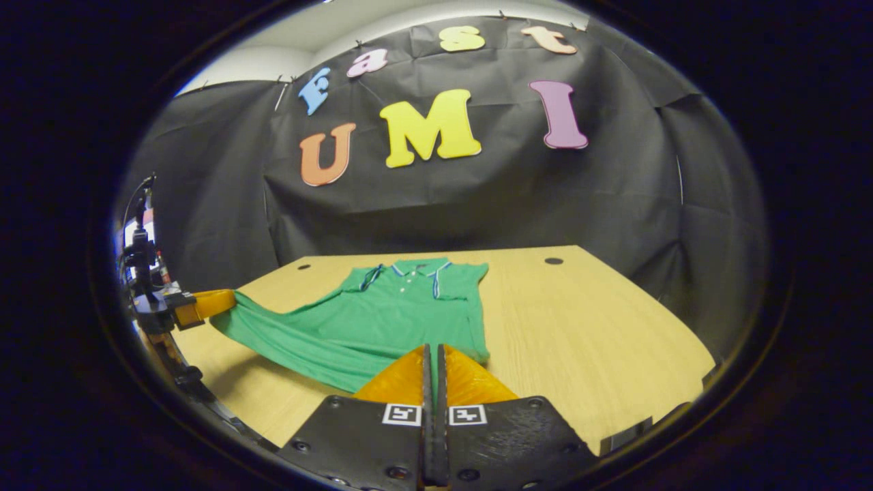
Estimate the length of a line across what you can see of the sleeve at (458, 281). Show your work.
True size: about 10.6 cm
Edges: (434, 281), (479, 281)
Size in pixels = 479 - 434 = 45 px
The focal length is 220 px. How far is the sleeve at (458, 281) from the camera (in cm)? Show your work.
Depth = focal length * true size / size in pixels = 220 * 10.6 / 45 = 51.8 cm
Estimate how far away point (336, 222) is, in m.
0.847
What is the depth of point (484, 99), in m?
0.573
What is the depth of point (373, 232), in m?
0.834
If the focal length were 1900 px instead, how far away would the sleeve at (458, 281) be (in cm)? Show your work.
Depth = focal length * true size / size in pixels = 1900 * 10.6 / 45 = 447.6 cm
